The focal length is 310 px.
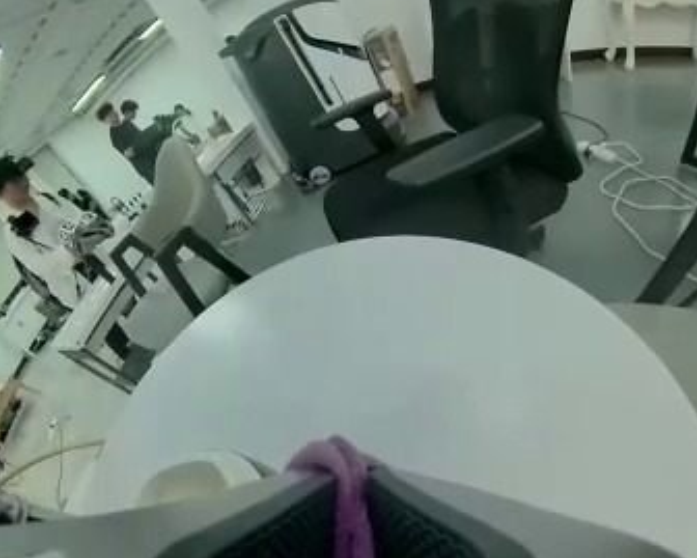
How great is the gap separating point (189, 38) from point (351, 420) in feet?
8.934

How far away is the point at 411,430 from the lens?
162mm

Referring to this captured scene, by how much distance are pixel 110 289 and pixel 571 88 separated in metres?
3.150

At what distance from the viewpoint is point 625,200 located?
104.4 centimetres

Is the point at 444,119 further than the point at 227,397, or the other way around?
the point at 444,119

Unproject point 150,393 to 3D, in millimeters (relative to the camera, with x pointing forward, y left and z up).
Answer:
(299, 218, -120)

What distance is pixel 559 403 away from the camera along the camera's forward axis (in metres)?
0.134

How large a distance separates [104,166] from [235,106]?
330.4cm

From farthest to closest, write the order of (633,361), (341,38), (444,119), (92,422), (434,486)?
1. (92,422)
2. (341,38)
3. (444,119)
4. (633,361)
5. (434,486)

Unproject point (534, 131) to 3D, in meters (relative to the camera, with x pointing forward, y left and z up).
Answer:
(0.391, -0.258, 0.213)

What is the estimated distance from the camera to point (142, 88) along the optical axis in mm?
3720

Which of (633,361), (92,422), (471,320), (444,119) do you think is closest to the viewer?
(633,361)

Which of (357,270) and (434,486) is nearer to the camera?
(434,486)

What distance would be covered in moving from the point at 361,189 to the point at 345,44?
4.346ft

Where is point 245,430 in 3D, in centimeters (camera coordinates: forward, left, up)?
(21.5, 7.8, -11.3)

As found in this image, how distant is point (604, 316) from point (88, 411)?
3.150 m

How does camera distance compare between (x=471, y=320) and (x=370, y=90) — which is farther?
(x=370, y=90)

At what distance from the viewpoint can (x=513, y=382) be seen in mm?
153

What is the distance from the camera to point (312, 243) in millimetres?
1719

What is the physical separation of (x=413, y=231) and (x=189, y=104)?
461.6 cm

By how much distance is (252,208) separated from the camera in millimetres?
2435

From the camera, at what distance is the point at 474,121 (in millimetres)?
745

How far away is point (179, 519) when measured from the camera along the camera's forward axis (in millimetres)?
58
